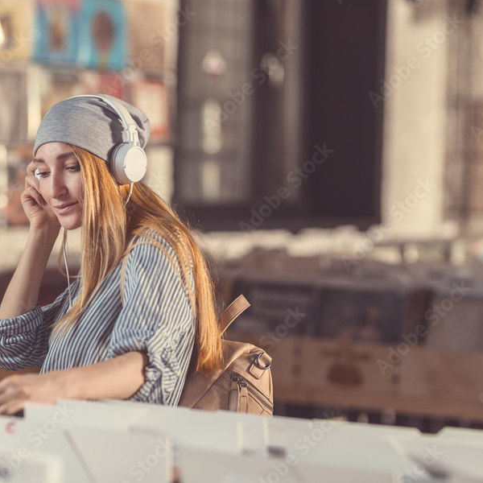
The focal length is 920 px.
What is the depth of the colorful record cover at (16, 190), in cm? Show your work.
Edge pixels: (20, 147), (18, 225)
Real span ≈ 38.8 cm
Span in pixels = √((20 − 18)² + (225 − 147)²) = 78 px
Distance = focal length × real span ÷ span in pixels = 920 × 38.8 ÷ 78 = 457.6 cm
